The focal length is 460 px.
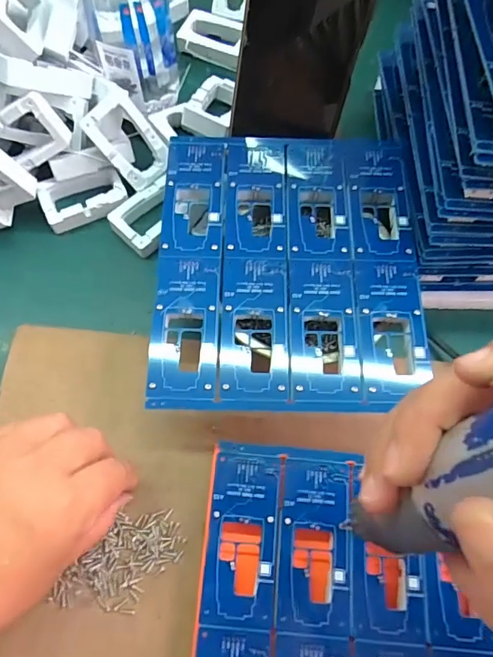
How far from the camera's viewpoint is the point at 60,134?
0.33 m

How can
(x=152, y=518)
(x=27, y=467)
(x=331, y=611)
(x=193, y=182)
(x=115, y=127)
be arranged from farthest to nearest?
(x=115, y=127)
(x=193, y=182)
(x=152, y=518)
(x=331, y=611)
(x=27, y=467)

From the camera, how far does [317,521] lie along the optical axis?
0.875 ft

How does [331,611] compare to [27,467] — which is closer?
[27,467]

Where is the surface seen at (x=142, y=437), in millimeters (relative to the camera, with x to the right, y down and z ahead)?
(-66, 70, 297)

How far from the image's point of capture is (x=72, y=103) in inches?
13.19

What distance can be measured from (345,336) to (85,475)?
0.16 meters

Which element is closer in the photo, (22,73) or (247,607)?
(247,607)

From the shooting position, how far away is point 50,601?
262 mm

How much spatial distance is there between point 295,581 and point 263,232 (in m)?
0.21

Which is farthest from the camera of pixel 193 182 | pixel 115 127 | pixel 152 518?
pixel 115 127

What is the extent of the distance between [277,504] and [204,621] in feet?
0.23

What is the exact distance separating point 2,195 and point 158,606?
0.30m

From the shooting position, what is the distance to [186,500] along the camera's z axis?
0.29 meters

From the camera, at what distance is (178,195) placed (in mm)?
307

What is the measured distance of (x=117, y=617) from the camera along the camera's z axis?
26.3 cm

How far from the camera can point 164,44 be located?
1.183ft

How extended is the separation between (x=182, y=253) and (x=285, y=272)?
0.07 metres

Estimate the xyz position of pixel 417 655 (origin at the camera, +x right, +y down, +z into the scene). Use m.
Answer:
(0.089, 0.171, 0.243)

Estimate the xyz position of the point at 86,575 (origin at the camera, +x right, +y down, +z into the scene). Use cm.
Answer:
(-9.2, 14.2, 26.7)

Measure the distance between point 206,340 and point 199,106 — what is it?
0.673 ft

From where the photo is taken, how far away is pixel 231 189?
308mm

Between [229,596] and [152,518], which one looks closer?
[229,596]
